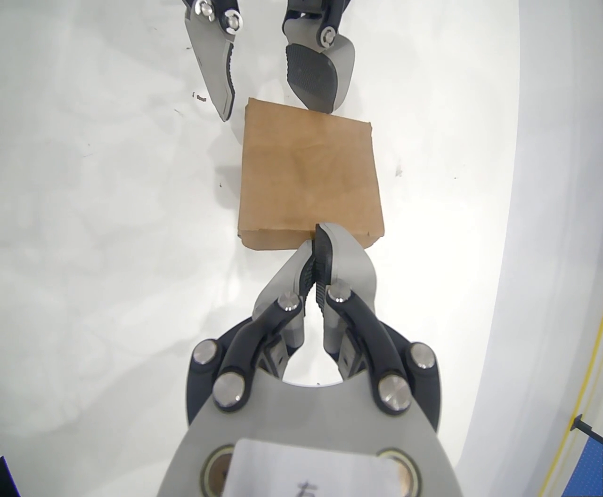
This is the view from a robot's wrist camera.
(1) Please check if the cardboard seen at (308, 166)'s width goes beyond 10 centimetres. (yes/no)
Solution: no
